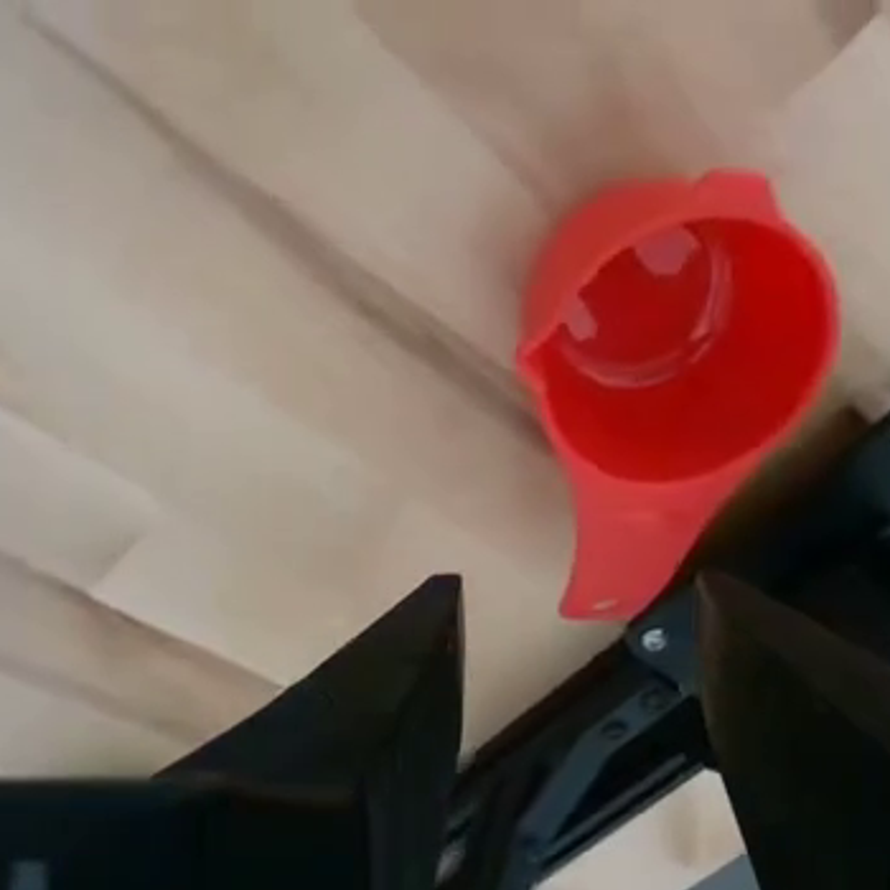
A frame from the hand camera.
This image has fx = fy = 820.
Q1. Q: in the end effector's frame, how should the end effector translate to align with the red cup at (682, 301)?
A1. right: 0.039 m and up: 0.017 m

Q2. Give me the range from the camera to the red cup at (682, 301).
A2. 0.228 m

